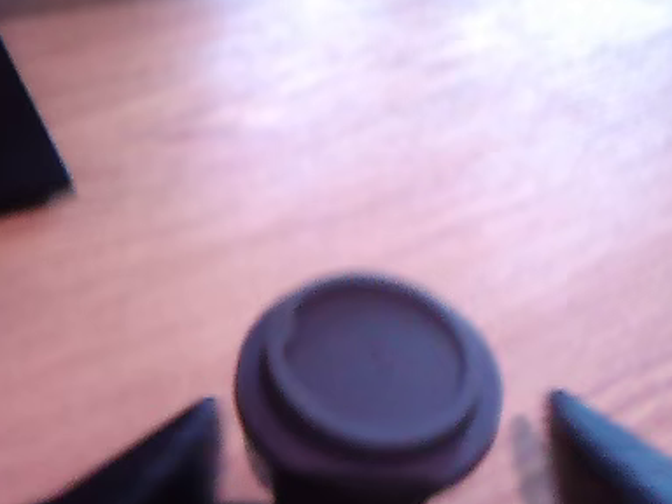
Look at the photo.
<question>Need depth of point 28,375 from the camera. Roughly is fine. Reply in plain English.</question>
<answer>Depth: 15 centimeters.</answer>
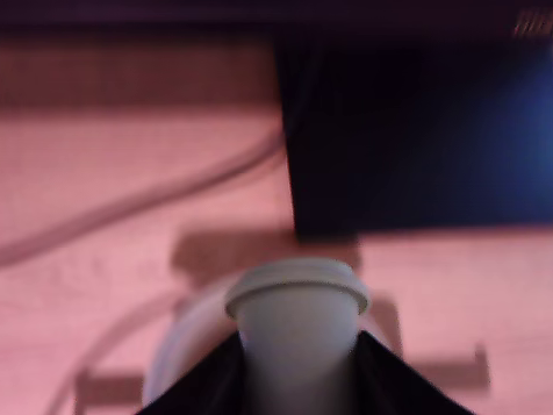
<question>Need depth of point 107,390 from the camera. Roughly is fine. Reply in plain English.</question>
<answer>Depth: 24 centimeters.</answer>
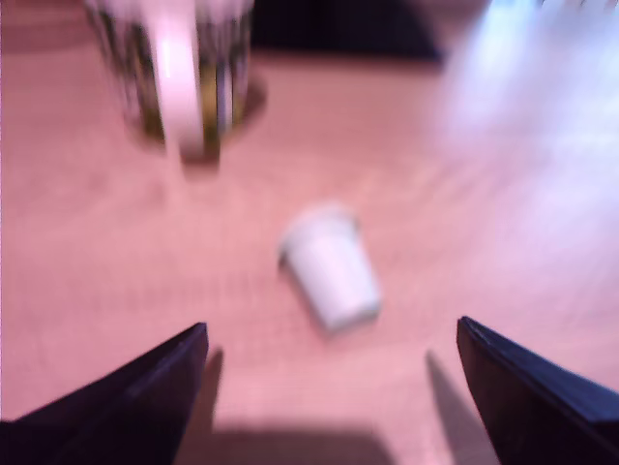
<question>Need depth of point 331,267 from the camera. Roughly is fine. Reply in plain English.</question>
<answer>Depth: 16 centimeters.</answer>
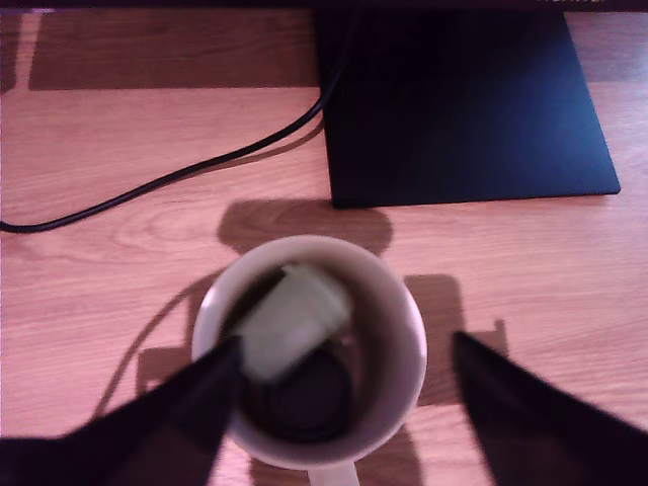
<question>Need depth of point 644,328 from the camera. Roughly is fine. Reply in plain English.</question>
<answer>Depth: 26 centimeters.</answer>
